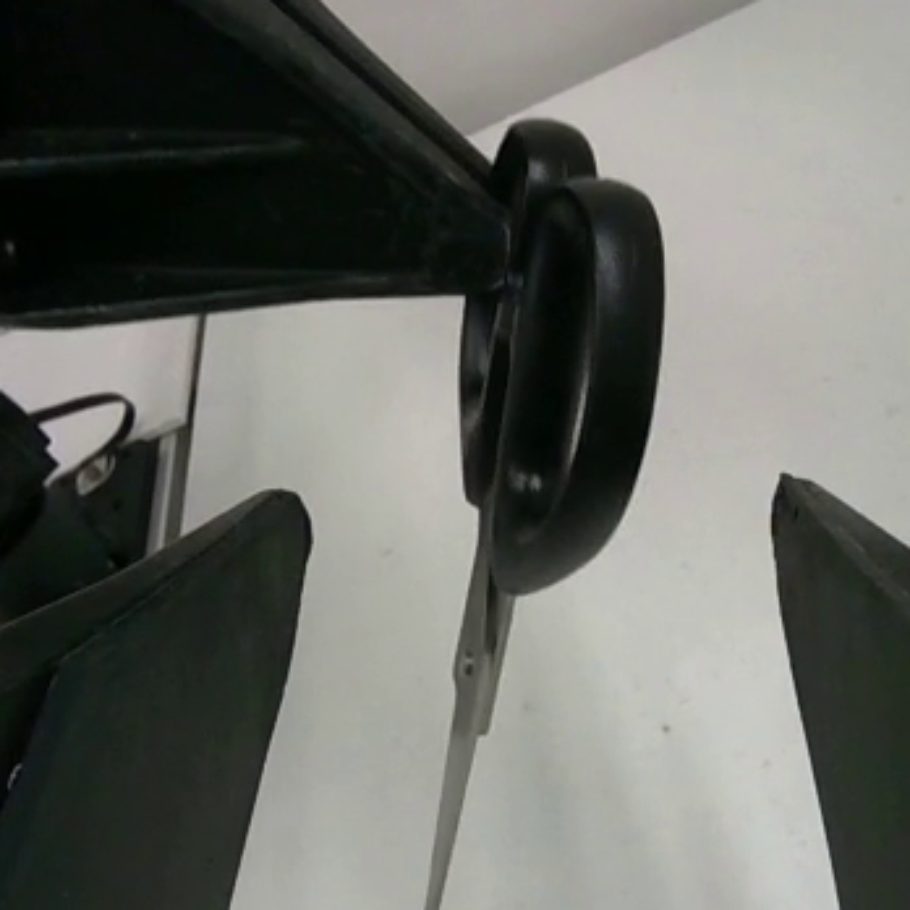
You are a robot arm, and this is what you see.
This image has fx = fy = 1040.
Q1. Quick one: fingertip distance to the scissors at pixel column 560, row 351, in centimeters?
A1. 3.2

